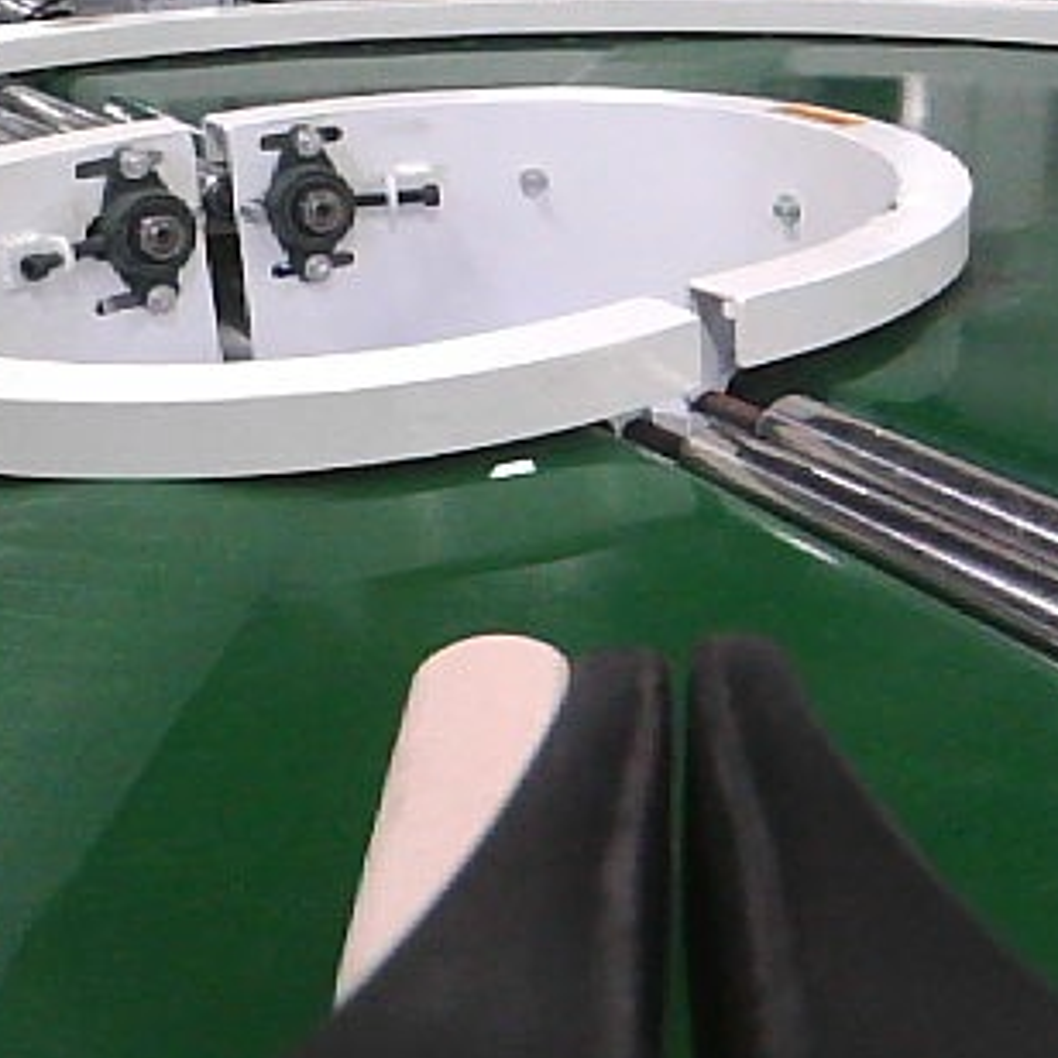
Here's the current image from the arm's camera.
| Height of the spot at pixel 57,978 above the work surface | 0.000 m |
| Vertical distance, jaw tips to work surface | 0.190 m |
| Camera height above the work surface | 0.258 m |
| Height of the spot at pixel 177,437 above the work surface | 0.023 m |
